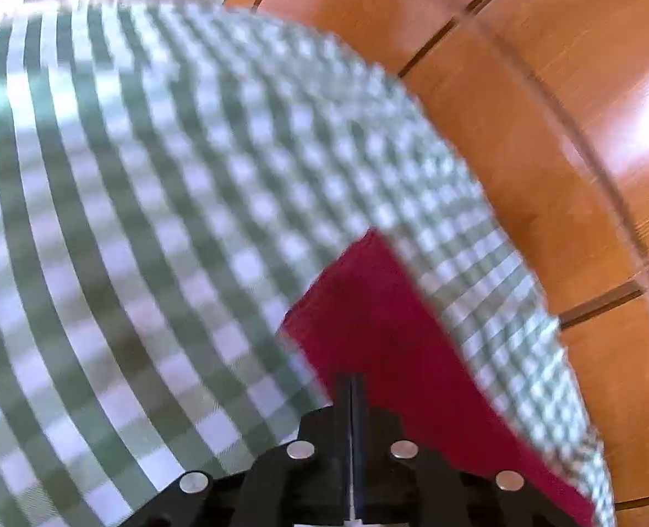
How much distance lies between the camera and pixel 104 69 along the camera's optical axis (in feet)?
0.535

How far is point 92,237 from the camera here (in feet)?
0.419

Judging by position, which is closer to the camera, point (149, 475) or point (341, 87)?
point (149, 475)

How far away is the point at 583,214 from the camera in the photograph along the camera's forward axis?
0.293 m

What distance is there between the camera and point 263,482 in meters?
0.058

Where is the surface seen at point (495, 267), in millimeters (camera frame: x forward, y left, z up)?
(285, -158, -1)

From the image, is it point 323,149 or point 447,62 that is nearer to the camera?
point 323,149

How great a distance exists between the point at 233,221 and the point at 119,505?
0.472 ft

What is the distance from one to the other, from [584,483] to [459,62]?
51.4 cm

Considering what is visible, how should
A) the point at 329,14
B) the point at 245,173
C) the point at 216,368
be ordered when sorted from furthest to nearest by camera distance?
the point at 329,14
the point at 245,173
the point at 216,368

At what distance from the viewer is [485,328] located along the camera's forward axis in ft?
0.796

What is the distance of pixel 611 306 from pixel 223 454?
1.371ft

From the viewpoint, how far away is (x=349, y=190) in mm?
228

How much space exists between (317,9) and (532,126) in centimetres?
37.1

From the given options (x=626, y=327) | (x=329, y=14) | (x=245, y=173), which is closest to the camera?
(x=245, y=173)

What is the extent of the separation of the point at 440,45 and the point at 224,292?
0.392 m

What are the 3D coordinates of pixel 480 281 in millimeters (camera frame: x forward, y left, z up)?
(261, -131, -13)

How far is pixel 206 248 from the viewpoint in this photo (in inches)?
6.16

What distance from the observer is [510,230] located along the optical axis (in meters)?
0.363

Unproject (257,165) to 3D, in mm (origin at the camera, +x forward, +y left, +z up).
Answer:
(195, 41, 60)

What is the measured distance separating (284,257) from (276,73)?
16.9cm

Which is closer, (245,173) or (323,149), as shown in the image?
(245,173)

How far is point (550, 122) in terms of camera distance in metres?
0.288
